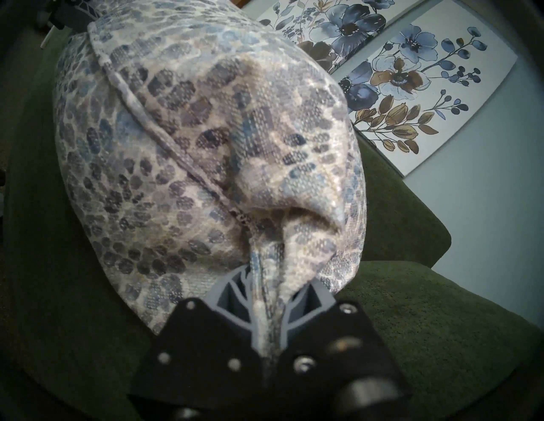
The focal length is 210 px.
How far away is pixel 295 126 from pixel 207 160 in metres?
0.046

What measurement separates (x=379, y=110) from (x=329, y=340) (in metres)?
1.189

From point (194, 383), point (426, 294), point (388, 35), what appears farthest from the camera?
point (388, 35)

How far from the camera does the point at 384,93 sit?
3.162 feet

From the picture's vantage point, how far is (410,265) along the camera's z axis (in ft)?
1.223

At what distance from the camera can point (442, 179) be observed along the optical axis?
857 mm

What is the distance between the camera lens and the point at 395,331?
0.171m

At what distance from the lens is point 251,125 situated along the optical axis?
9.2cm

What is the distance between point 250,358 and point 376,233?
1.989 feet

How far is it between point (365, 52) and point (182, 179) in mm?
1390

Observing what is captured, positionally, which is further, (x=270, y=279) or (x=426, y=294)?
(x=426, y=294)

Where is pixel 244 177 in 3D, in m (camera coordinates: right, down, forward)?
(-0.011, -0.015, 0.098)

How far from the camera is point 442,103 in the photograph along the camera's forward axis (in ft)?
2.774

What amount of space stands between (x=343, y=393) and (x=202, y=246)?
0.091m

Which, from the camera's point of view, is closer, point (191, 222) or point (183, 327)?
point (183, 327)

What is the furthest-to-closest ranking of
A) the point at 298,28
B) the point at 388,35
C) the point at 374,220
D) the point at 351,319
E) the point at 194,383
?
the point at 298,28, the point at 388,35, the point at 374,220, the point at 351,319, the point at 194,383

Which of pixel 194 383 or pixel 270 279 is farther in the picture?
pixel 270 279

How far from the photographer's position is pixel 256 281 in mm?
95

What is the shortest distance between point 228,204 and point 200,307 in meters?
0.052

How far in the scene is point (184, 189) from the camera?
0.104 m

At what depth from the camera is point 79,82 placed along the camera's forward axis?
0.320 ft

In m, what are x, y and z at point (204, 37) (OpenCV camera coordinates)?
(-0.030, -0.081, 0.086)

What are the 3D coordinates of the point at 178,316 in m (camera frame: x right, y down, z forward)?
(-0.032, 0.038, 0.069)
